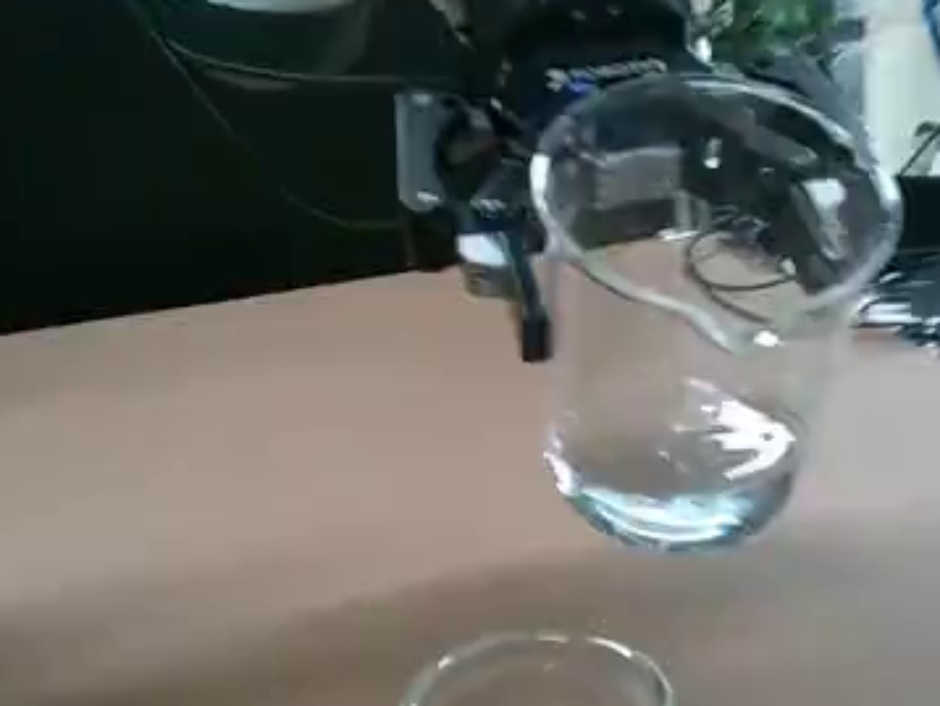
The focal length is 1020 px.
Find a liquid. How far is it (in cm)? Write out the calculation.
Pixel: (702, 484)
Edges: (567, 499), (797, 460)
Apparent size = √((797 − 567)² + (499 − 460)²) = 233 px
True size ≈ 7.7 cm
Distance = focal length × true size / apparent size = 1020 × 7.7 / 233 = 33.7 cm
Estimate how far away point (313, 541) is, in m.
0.586
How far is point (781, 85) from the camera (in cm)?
29.2
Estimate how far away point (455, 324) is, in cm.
104.5
